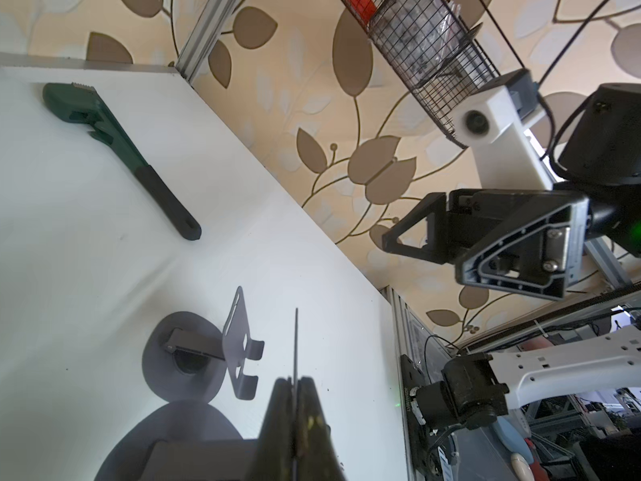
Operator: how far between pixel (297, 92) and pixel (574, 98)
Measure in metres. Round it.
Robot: Going straight from pixel (297, 92) to pixel (574, 98) covers 0.53 metres.
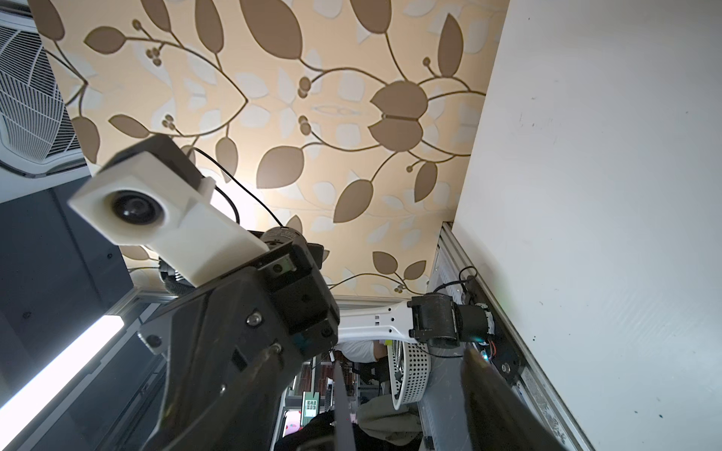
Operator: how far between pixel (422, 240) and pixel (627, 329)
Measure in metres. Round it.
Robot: Going straight from pixel (422, 240) to pixel (627, 329) covers 0.53 metres.
